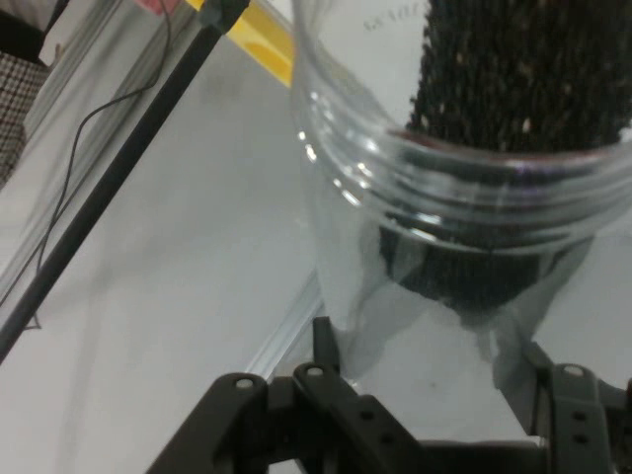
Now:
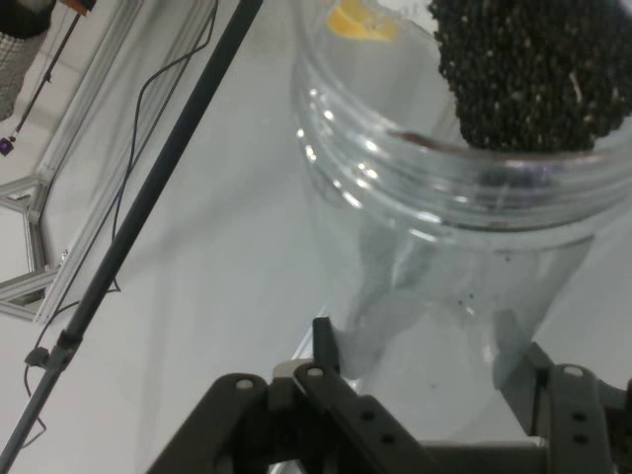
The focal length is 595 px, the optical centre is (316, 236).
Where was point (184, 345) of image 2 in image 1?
[105, 388]
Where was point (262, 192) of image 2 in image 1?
[202, 233]
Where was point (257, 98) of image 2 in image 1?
[205, 139]
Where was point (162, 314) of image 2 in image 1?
[85, 354]
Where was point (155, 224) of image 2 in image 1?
[88, 259]
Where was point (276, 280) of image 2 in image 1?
[209, 325]
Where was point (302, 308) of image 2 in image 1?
[233, 355]
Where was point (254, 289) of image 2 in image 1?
[185, 333]
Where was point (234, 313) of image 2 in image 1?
[162, 357]
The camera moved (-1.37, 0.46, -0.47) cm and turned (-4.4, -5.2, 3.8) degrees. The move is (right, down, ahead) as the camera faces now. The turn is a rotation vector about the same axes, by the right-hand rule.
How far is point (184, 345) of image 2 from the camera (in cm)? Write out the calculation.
In image 1: (105, 388)
Lens distortion: small
Corrected for the turn = (105, 388) rotated by (4.4, 5.2, -3.8) degrees = (176, 348)
Parallax in x = 176 − 184 = -8 px, too small to triangulate
Estimated depth ≈ 133.5 cm
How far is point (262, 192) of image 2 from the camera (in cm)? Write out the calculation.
In image 1: (202, 233)
Lens distortion: small
Corrected for the turn = (202, 233) rotated by (4.4, 5.2, -3.8) degrees = (255, 193)
Parallax in x = 255 − 262 = -7 px, too small to triangulate
Estimated depth ≈ 135.5 cm
